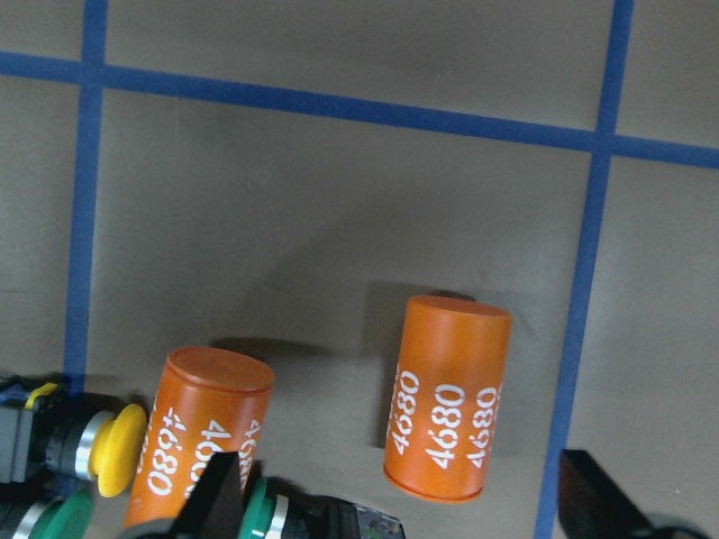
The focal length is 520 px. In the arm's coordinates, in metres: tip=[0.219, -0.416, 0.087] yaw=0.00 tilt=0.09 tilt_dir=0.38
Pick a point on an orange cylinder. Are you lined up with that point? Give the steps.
Orange cylinder: at (455, 339)
Spot straight below the gripper: (373, 376)
Gap right in the picture ≈ 0.028 m
Gap up in the picture ≈ 0.026 m
Picture right, in the arm's axes = (cos(yaw), sin(yaw)) = (cos(0.00), sin(0.00)) = (1.000, 0.000)
Picture up, in the arm's axes = (-sin(yaw), cos(yaw)) = (0.000, 1.000)
Move = gap right · picture right + gap up · picture up = 0.028 · (1.000, 0.000) + 0.026 · (0.000, 1.000) = (0.028, 0.026) m
Target = tip + move = (0.219, -0.416) + (0.028, 0.026) = (0.247, -0.390) m
Length of the move = √(0.028² + 0.026²) = 0.038 m
Lined up (within 0.02 m)? 0.038 ≥ 0.02, so no
